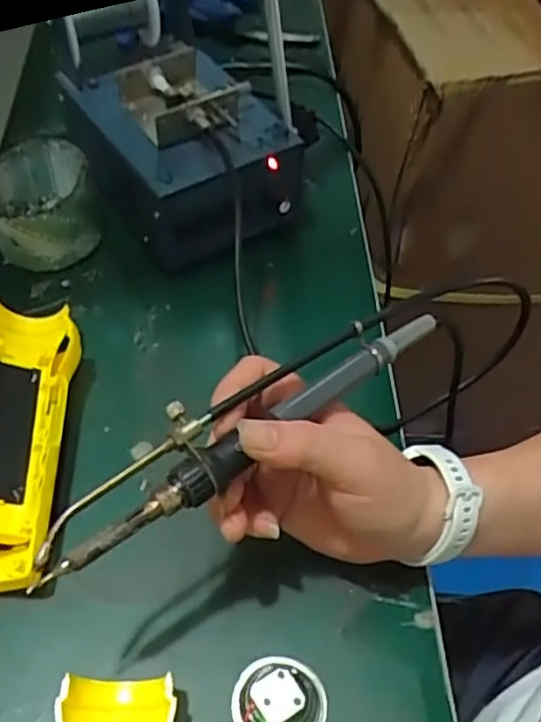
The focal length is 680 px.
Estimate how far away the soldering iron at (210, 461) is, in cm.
29.9
